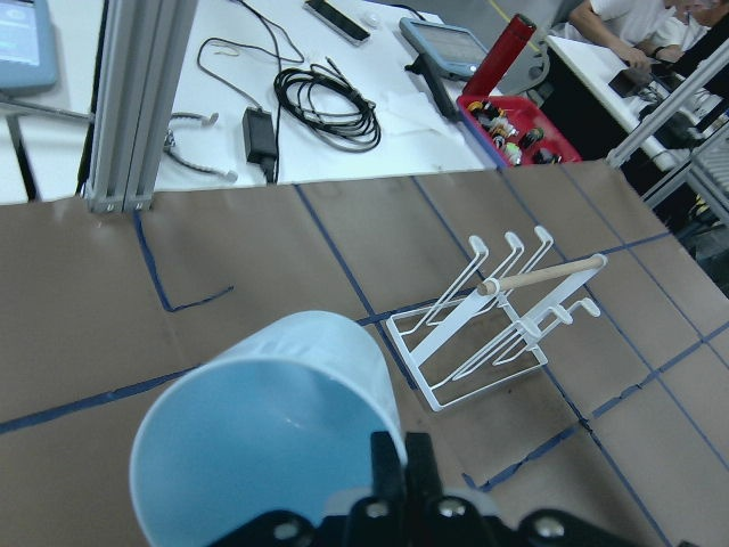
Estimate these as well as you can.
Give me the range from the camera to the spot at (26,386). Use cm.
It's roughly 45.8 centimetres from the lens.
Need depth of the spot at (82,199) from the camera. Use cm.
Somewhere near 57.8 centimetres.
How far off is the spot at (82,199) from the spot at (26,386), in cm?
About 21.7 centimetres apart.
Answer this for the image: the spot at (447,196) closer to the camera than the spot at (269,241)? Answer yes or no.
no
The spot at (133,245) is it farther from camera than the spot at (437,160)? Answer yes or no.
no
